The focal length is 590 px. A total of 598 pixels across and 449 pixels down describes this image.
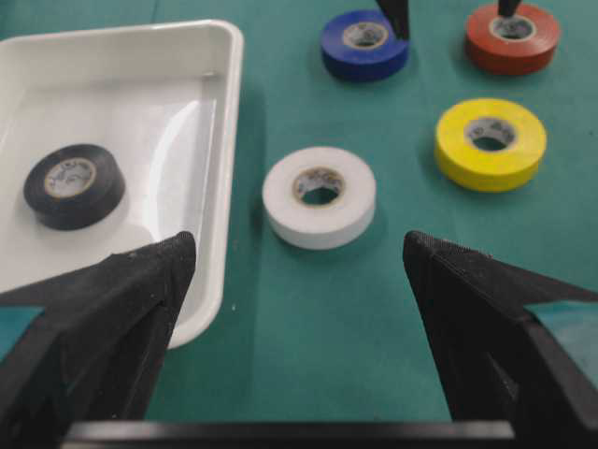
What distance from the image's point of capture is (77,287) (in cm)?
11.1

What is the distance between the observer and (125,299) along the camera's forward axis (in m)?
0.114

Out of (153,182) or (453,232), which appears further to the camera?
(153,182)

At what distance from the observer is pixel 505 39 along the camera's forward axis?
476mm

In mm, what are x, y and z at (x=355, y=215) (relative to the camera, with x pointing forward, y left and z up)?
(381, -42, 3)

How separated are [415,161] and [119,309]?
0.347 m

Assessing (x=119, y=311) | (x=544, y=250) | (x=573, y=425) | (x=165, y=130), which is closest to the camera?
(x=573, y=425)

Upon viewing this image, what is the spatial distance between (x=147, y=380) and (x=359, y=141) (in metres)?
0.340

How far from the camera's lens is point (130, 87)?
0.511m

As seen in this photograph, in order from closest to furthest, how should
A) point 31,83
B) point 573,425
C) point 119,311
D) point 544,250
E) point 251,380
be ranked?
point 573,425, point 119,311, point 251,380, point 544,250, point 31,83

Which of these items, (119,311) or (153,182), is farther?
(153,182)

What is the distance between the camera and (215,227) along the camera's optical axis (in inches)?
14.18

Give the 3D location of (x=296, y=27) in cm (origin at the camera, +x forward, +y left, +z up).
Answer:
(54.3, -0.6, 17.5)

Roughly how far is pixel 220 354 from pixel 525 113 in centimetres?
26.9

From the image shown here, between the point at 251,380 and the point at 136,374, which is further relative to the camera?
the point at 251,380

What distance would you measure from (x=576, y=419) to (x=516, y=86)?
16.84 inches

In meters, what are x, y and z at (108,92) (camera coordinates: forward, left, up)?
(0.509, 0.155, 0.109)

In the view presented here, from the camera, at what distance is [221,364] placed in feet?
1.145

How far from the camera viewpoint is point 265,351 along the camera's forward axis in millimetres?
351

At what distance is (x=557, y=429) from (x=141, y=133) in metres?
0.430

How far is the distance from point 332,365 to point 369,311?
0.041m

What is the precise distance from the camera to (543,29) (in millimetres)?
479

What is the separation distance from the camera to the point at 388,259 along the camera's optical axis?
38.2 centimetres
